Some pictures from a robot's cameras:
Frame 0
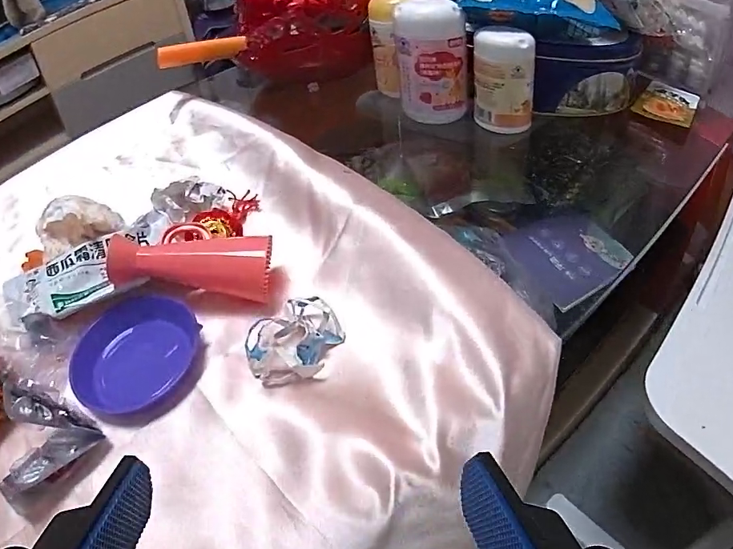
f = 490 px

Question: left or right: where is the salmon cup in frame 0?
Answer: left

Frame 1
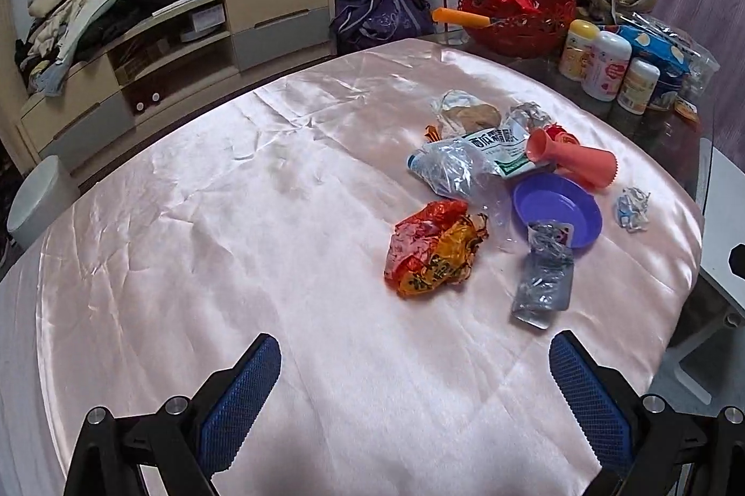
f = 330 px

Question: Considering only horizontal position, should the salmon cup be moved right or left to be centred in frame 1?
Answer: left

